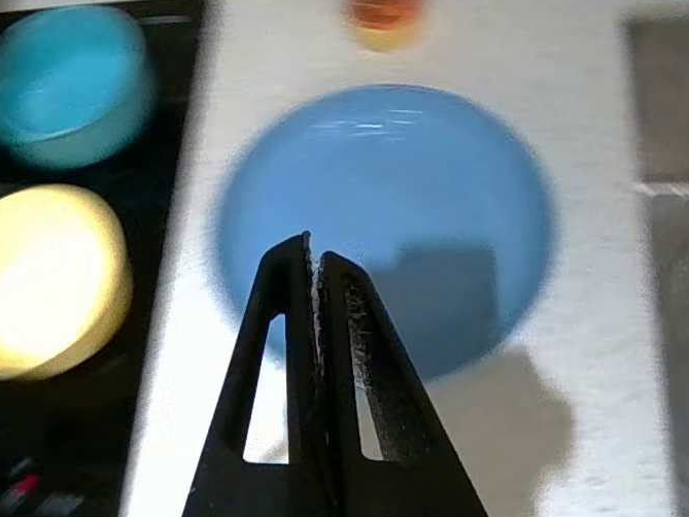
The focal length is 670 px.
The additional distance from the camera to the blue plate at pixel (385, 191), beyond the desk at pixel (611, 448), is 7.1 centimeters.
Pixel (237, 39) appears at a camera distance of 49.7 centimeters.
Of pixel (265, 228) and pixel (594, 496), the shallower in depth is pixel (594, 496).
